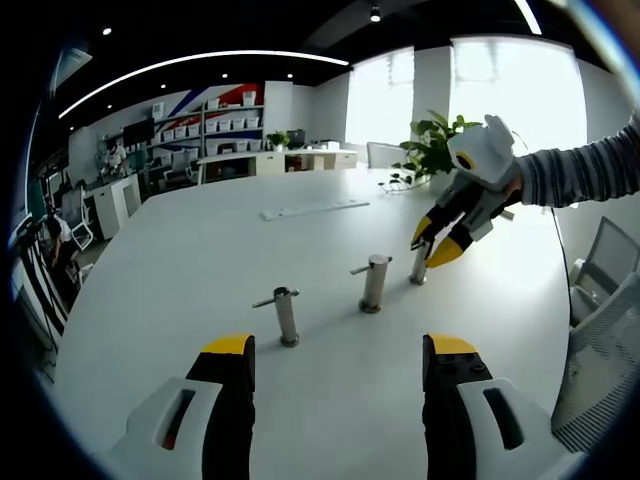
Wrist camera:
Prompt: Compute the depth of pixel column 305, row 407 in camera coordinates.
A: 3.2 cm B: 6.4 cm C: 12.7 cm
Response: C

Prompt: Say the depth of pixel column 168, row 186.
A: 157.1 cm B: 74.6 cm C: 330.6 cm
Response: C

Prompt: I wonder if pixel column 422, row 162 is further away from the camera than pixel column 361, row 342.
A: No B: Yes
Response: B

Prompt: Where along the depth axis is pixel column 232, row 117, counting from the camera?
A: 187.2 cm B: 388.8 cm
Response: B

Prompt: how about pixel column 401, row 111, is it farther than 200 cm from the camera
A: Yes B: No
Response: A

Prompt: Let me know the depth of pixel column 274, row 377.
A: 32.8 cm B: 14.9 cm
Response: B

